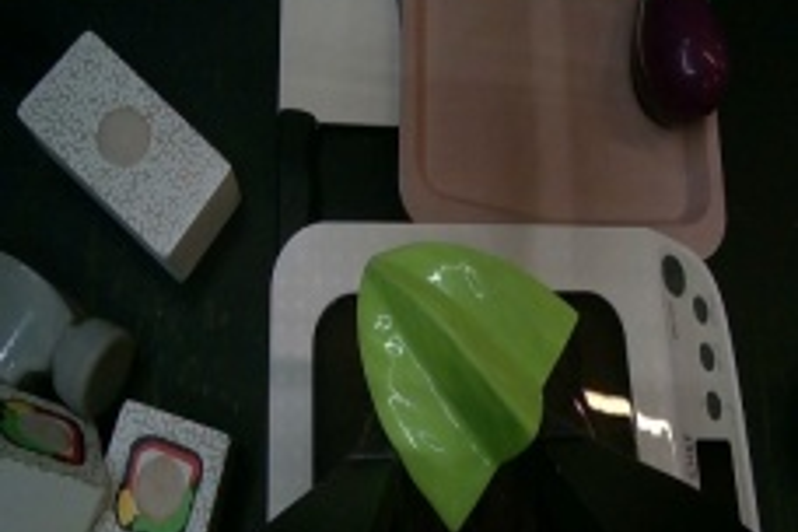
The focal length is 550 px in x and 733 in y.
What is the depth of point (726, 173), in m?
0.253
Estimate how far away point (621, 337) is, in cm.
20.2
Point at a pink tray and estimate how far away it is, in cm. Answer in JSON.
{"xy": [519, 8], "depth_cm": 24.7}
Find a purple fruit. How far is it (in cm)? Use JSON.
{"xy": [680, 57], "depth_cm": 22.2}
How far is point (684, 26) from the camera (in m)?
0.223
